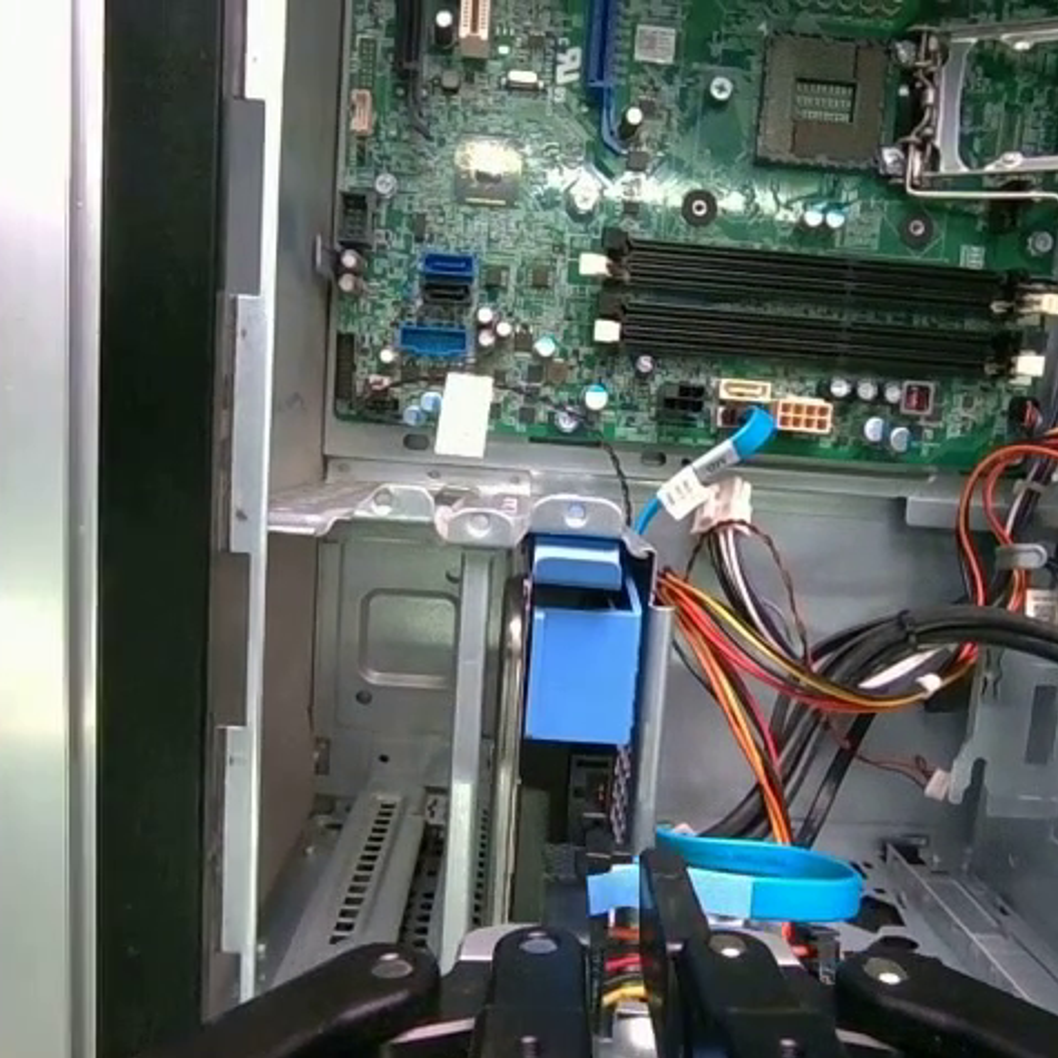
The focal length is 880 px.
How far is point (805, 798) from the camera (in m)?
0.331
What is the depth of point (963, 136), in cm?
29.2
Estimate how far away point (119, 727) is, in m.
0.152
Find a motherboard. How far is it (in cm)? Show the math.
Position in the image: (635, 212)
Edges: (340, 203), (1054, 236)
Size in the image = sqrt((1054 - 340)^2 + (236 - 203)^2) = 715 px
Actual size ≈ 24.0 cm
Depth = focal length * actual size / size in the image = 880 * 24.0 / 715 = 29.5 cm
